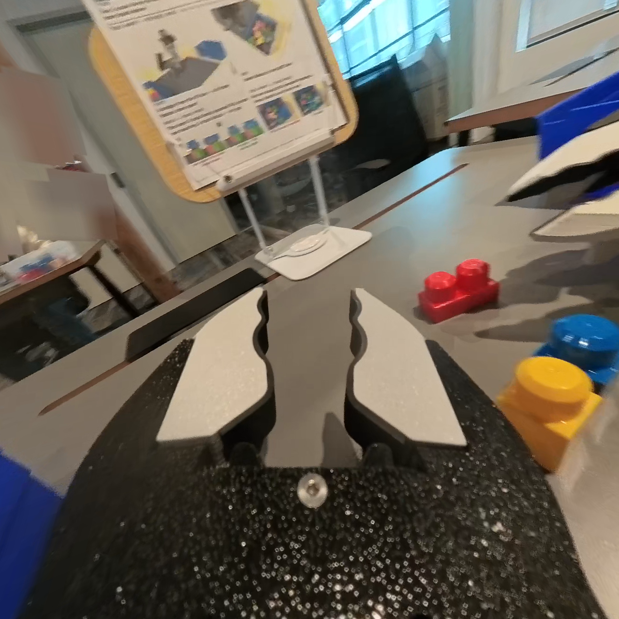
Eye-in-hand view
**Question:** From the camera, how far is the spot at (114, 328)? A rough figure will do.
**Answer:** Somewhere near 2.33 m.

**Question:** Is the spot at (88, 90) nearer to the point the photo was taken from than the spot at (523, 242)? Return a boolean.
**Answer:** false

**Question:** Tell me the distance from the camera to the spot at (520, 411). A rough figure will do.
**Answer:** Its depth is about 0.13 m.

**Question:** Next, the distance between the spot at (523, 242) and the spot at (238, 145). A rough figure will do.
**Answer:** Estimated: 0.41 m.

**Question:** What's the distance to the spot at (271, 324) from the camera position? A rough figure will do.
**Answer:** About 0.34 m from the camera.

**Question:** From where this photo was taken, how far away is the spot at (238, 145)? A rough figure will do.
**Answer:** I'd estimate 0.39 m.

**Question:** Give me the depth of the spot at (251, 53). A rough figure will do.
**Answer:** That's 0.38 m.

